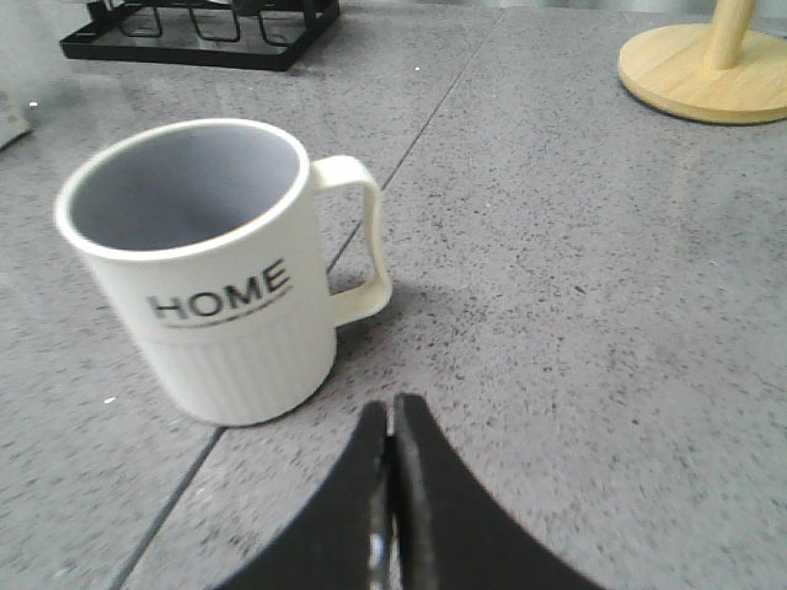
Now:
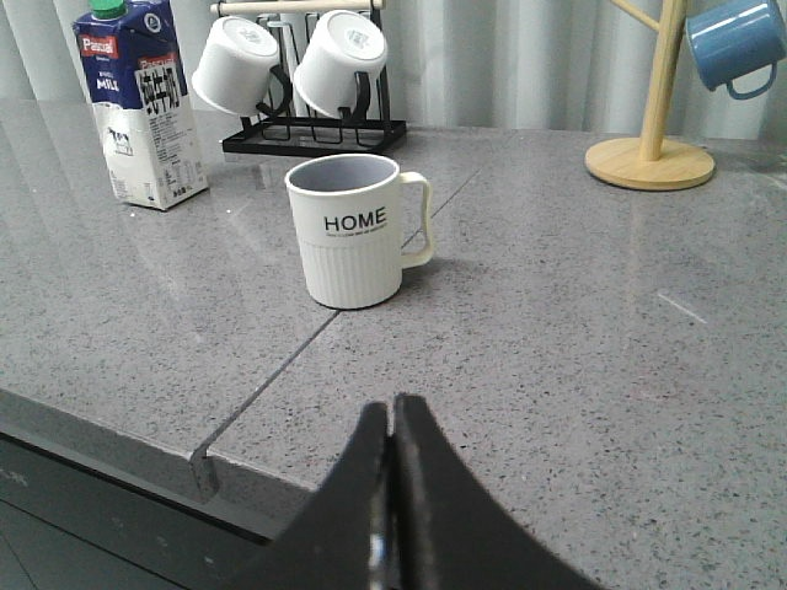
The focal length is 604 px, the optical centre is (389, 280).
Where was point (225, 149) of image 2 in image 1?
[67, 53]
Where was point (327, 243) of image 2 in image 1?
[169, 339]
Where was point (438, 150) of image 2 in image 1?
[388, 48]
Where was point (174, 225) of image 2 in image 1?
out of view
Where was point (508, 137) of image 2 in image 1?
[491, 21]
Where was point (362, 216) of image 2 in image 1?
[233, 290]
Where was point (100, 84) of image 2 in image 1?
out of view
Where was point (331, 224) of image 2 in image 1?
[167, 309]
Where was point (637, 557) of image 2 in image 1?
out of view
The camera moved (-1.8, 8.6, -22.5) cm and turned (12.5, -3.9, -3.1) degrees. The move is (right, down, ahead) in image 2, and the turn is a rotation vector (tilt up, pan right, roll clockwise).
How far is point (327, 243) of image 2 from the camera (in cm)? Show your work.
Match in image 1: (169, 339)
Lens distortion: small
With the camera's turn undone = (169, 339) rotated by (-12.5, 3.9, 3.1) degrees = (200, 463)
Disparity in y = 463 - 243 = 220 px
Pixels from centre = 463 - 280 = 183 px
Depth = (focal length * move down - pixels from centre * move ahead) / disparity = (604 * 8.6 - 183 * (-22.5)) / 220 = (5194.4 - (-4117.5)) / 220 = 9311.9 / 220 = 42.3 cm
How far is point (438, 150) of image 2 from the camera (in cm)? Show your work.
Match in image 1: (388, 48)
Lens distortion: small
With the camera's turn undone = (388, 48) rotated by (-12.5, 3.9, 3.1) degrees = (437, 191)
Disparity in y = 191 - 150 = 41 px
Pixels from centre = 191 - 280 = -89 px
Depth = (focal length * move down - pixels from centre * move ahead) / disparity = (604 * 8.6 - (-89) * (-22.5)) / 41 = (5194.4 - 2002.5) / 41 = 3191.9 / 41 = 77.9 cm
